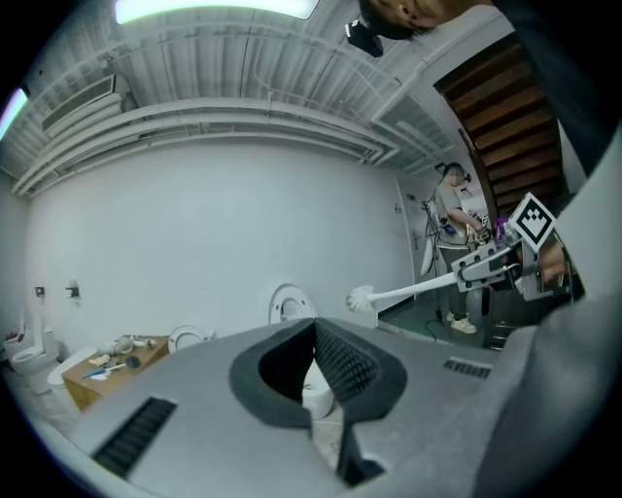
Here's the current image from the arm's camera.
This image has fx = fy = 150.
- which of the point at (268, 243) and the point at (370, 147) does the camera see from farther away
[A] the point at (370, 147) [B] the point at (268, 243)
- A
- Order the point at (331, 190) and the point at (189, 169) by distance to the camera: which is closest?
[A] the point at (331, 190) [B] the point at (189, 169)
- B
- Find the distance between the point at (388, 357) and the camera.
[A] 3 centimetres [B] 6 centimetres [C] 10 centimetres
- B
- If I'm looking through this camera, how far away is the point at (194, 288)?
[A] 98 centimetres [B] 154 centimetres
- A
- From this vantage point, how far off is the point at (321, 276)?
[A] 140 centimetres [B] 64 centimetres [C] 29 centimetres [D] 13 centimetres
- A
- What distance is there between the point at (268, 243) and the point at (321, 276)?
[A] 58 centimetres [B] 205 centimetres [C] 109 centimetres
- A
